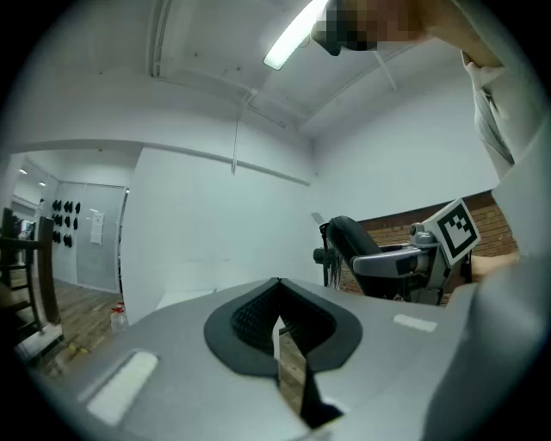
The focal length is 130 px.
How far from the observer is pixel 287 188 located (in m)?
1.76

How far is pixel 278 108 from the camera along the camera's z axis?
5.589ft

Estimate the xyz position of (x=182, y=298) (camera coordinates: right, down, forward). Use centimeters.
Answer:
(-72.3, 61.8, 78.4)

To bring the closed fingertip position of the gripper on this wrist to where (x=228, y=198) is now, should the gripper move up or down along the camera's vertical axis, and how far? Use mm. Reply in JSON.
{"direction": "up", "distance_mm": 263}

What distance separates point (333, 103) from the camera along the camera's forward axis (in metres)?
1.51

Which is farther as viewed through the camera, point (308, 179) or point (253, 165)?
point (308, 179)

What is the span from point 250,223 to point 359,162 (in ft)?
5.45

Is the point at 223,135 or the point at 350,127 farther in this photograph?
the point at 350,127

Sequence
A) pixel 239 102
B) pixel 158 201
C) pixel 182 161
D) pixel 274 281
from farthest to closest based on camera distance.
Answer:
pixel 239 102 → pixel 182 161 → pixel 158 201 → pixel 274 281

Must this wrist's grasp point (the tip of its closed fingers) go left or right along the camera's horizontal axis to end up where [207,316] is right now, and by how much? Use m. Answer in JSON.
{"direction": "left", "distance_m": 0.045}

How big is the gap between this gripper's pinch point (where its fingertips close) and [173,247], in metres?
1.22

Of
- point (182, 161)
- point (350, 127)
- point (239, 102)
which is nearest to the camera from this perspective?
point (182, 161)

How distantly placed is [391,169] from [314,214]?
1.19 m

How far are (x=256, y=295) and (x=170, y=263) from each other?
48.46 inches

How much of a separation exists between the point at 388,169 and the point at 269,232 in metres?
1.65

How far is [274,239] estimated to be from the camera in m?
1.49

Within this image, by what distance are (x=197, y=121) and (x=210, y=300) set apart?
1806 mm

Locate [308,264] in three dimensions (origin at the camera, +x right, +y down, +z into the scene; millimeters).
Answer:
(445, 636, 1706)

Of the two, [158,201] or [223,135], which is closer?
[158,201]

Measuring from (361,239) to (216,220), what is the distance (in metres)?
1.23

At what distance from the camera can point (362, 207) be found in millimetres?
1484

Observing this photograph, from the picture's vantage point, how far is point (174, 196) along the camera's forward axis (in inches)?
39.03

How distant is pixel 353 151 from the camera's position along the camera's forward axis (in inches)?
63.04

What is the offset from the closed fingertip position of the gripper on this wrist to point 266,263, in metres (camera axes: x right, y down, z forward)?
(-0.116, 0.432, 1.263)

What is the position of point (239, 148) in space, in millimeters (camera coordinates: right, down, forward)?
(-430, -828, 1388)

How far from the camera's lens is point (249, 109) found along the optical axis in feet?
5.11

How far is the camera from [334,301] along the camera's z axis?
0.07 meters
